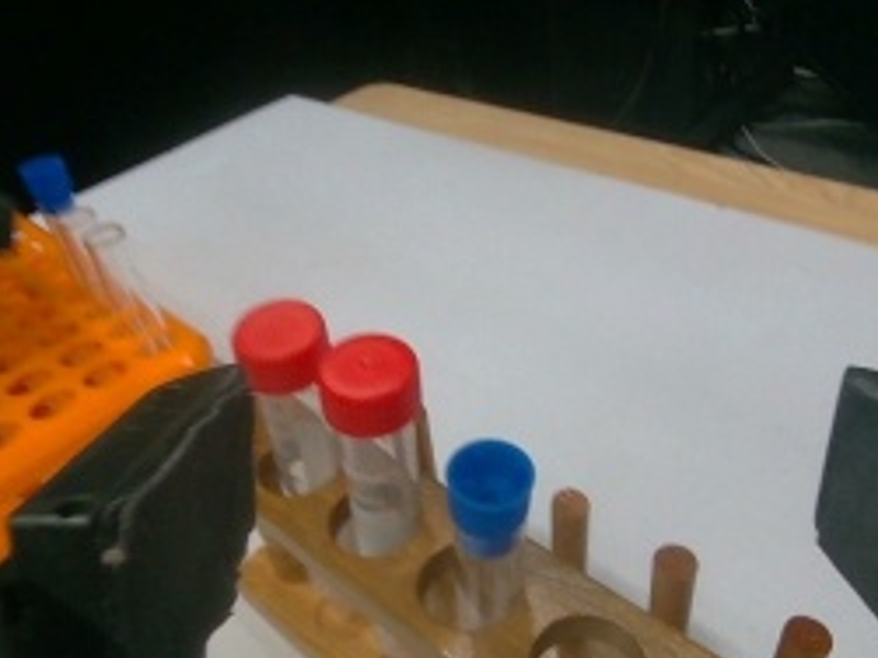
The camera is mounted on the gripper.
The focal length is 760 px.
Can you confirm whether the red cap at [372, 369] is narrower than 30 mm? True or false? true
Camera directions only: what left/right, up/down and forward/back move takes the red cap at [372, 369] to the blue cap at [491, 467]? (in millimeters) 23 mm right, then 18 mm down, then 10 mm back
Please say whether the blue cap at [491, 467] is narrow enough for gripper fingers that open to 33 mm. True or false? true
